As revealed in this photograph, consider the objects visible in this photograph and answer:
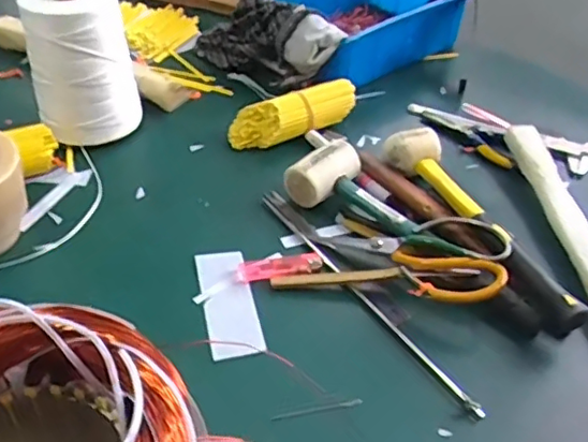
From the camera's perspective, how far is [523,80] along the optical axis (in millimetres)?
922

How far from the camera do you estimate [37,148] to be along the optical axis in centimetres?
65.8

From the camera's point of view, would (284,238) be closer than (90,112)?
Yes

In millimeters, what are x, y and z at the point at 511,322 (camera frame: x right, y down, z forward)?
(195, 91, 560)

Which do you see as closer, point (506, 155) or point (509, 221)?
point (509, 221)

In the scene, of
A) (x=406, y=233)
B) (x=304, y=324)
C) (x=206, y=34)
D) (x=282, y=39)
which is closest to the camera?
(x=304, y=324)

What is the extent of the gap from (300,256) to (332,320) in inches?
3.10

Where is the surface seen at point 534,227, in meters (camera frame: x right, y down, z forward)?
(0.253, 0.007, 0.654)

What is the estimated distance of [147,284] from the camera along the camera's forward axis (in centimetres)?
57.2

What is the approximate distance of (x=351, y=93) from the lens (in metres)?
0.767

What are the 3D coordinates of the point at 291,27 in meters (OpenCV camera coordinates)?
(-0.003, -0.253, 0.813)

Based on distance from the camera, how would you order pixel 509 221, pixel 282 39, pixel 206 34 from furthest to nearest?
pixel 206 34
pixel 282 39
pixel 509 221

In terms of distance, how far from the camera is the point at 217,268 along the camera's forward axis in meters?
0.585

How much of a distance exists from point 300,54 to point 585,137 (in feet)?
1.452

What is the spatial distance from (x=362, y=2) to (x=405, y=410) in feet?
2.490

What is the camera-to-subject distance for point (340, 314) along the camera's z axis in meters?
0.546

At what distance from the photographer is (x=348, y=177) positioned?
2.182 feet

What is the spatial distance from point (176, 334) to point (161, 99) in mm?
364

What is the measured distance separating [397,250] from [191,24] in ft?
1.938

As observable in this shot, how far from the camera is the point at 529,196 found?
68.6cm

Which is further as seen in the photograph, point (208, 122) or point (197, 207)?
point (208, 122)

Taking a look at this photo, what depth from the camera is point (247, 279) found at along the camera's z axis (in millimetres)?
574

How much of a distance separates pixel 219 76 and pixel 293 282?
0.423 meters
